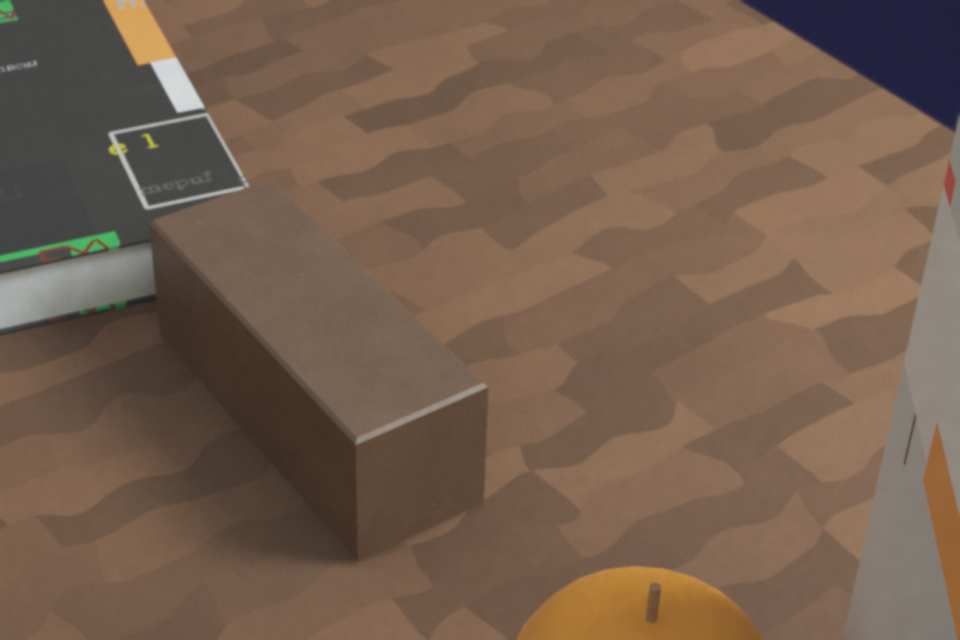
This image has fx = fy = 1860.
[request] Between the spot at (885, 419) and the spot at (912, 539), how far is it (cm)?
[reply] approximately 17.8 cm
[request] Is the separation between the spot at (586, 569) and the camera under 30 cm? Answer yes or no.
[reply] no
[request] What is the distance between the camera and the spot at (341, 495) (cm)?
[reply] approximately 48.6 cm
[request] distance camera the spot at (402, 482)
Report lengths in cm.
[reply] approximately 48.5 cm
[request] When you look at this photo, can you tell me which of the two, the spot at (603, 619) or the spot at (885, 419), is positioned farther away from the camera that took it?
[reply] the spot at (885, 419)
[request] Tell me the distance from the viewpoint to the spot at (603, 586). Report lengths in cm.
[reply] approximately 41.3 cm
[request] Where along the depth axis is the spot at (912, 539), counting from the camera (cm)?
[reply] approximately 37.0 cm
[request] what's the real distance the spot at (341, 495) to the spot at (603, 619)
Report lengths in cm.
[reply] approximately 10.5 cm
